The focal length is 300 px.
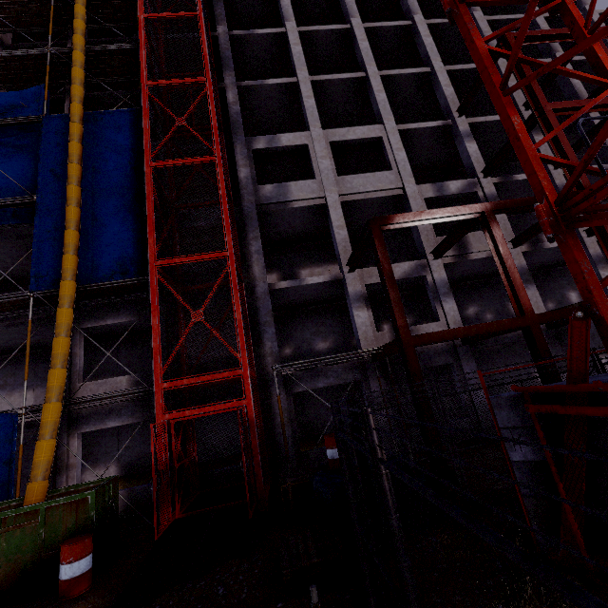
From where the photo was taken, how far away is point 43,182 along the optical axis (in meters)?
12.0

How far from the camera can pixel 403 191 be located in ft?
50.1

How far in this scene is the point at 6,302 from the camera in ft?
36.6

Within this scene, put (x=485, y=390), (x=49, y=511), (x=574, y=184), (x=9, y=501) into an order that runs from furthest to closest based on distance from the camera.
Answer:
(x=9, y=501) → (x=49, y=511) → (x=485, y=390) → (x=574, y=184)

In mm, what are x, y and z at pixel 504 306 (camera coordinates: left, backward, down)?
(-11918, -18031, 141)

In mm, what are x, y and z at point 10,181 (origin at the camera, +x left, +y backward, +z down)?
(11975, -12422, -4988)

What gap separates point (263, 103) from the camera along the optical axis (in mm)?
17938

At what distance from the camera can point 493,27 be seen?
20.1 metres

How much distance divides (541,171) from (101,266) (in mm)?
12853

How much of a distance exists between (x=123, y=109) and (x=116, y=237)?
20.5ft

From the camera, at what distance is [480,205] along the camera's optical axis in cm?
1030

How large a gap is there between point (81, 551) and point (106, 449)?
998cm

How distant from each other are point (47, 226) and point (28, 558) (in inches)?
409

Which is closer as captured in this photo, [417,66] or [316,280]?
[316,280]

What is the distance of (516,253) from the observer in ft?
47.1

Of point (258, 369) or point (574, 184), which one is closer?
point (574, 184)

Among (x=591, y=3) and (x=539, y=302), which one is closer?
(x=591, y=3)

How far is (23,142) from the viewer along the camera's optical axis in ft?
42.4

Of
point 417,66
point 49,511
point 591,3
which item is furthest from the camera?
point 417,66

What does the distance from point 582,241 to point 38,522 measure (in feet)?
73.8

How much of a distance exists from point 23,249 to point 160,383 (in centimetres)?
1114

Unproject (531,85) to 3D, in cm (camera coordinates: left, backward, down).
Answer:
(-907, -1212, -873)

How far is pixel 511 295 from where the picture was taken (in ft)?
32.1
